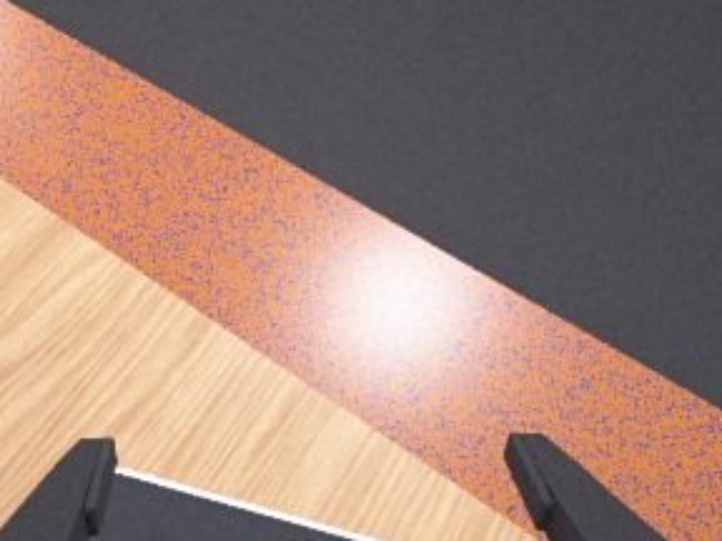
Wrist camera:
the surface at (329, 51) ↔ the surface at (665, 349) distance	1.0 meters.
distance to the surface at (517, 111) minus distance to the surface at (104, 206)	1.4 meters.
the surface at (477, 539) depth value	0.2 meters.
further back: the surface at (665, 349) or the surface at (319, 18)	The surface at (319, 18).
depth at the surface at (329, 51)	1.6 meters.
